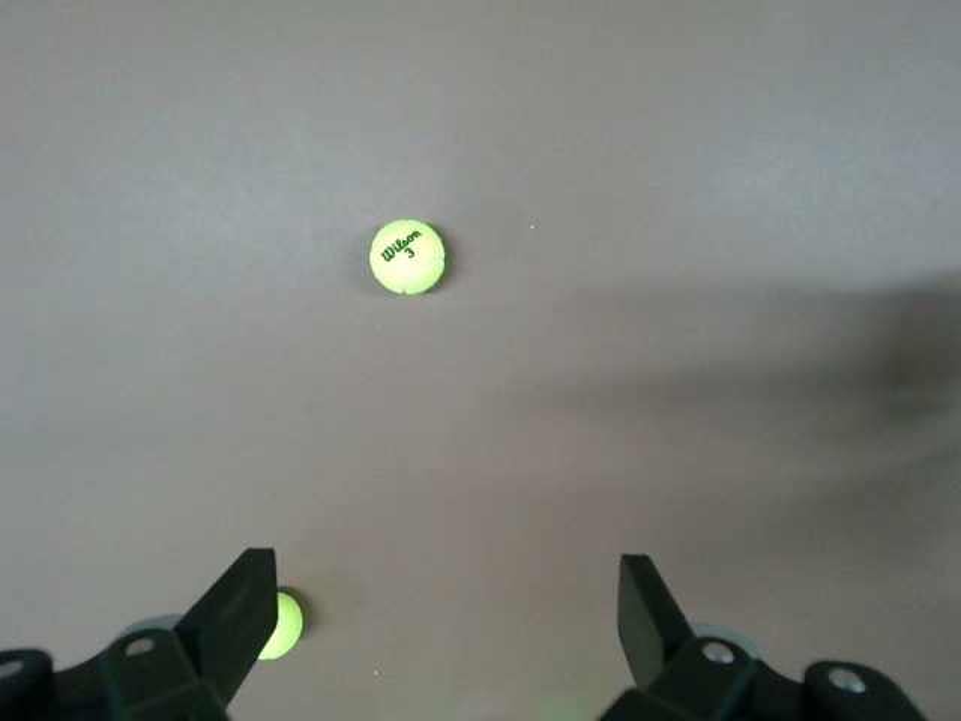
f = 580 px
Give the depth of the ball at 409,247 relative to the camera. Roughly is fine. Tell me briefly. 20 in, roughly.
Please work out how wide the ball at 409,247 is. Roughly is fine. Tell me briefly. Close to 3 in.
